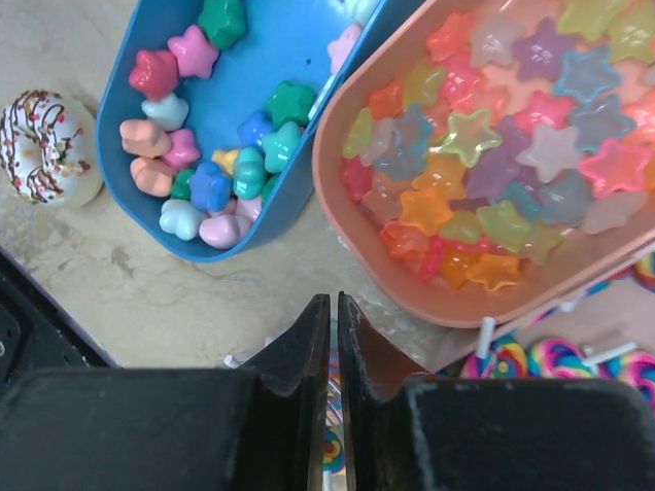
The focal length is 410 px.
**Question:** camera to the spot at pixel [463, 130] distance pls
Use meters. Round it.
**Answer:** 0.16 meters

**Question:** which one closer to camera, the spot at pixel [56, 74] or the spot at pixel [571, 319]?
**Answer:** the spot at pixel [571, 319]

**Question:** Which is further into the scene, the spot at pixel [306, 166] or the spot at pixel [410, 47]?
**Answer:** the spot at pixel [306, 166]

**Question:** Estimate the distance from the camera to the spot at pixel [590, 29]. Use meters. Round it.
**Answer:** 0.14 meters

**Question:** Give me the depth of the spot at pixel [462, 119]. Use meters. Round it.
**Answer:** 0.16 meters

